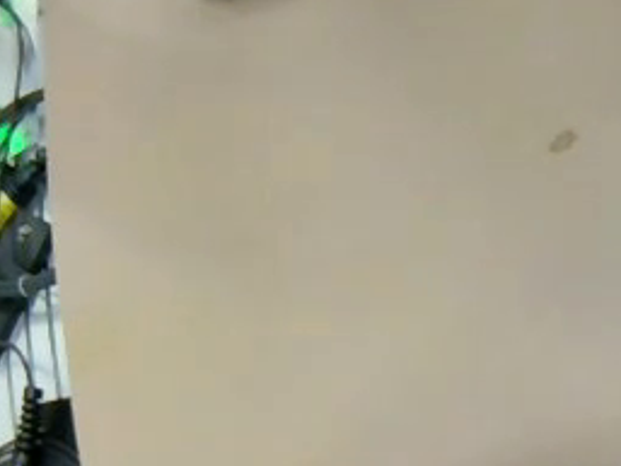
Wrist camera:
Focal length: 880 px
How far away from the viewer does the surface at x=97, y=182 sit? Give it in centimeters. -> Its depth is about 57.0 centimeters.
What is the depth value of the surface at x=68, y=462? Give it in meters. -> 0.610 meters from the camera.
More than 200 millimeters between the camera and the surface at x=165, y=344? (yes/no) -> Yes
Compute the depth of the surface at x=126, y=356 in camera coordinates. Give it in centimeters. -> The depth is 51.3 centimeters.
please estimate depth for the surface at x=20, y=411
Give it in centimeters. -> It's roughly 62.5 centimeters from the lens.
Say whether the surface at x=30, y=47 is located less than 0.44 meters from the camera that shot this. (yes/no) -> No
